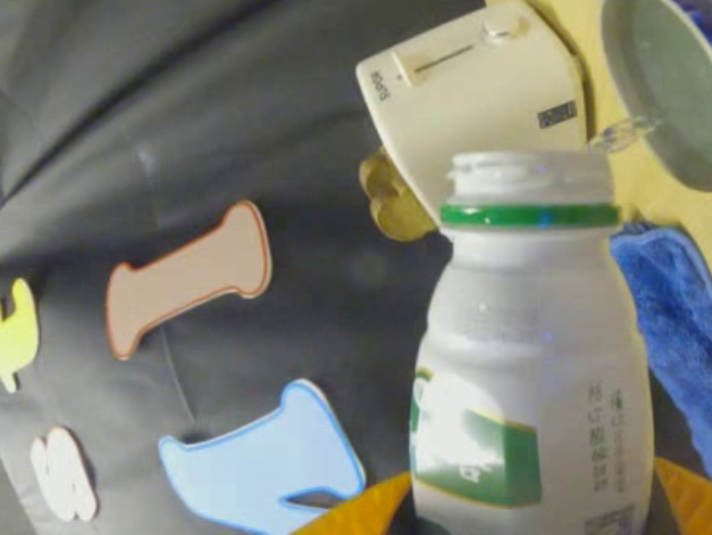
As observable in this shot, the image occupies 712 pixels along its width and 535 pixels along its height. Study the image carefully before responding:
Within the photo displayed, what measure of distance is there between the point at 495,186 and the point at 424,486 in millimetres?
78

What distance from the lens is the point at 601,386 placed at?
0.290ft

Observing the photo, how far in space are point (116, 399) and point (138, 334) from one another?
13.1cm

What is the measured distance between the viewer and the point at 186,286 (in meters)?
0.731

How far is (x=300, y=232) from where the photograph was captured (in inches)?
26.71

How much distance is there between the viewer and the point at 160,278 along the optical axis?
75.5cm

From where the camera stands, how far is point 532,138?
0.394 m

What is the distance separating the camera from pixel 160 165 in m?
0.820

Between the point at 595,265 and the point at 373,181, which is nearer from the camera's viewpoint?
the point at 595,265

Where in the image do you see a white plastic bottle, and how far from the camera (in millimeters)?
[532,418], 87 millimeters

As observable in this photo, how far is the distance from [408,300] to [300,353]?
158 millimetres

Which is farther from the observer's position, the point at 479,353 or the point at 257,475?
the point at 257,475

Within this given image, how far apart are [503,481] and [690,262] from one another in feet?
1.067

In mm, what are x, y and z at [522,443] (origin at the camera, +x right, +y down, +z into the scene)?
(30, 39, 87)

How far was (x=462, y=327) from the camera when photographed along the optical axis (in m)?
0.098

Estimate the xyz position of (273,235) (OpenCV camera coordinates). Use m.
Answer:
(-0.116, -0.048, 0.693)

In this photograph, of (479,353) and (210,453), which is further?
(210,453)

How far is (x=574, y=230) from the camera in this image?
9.1cm
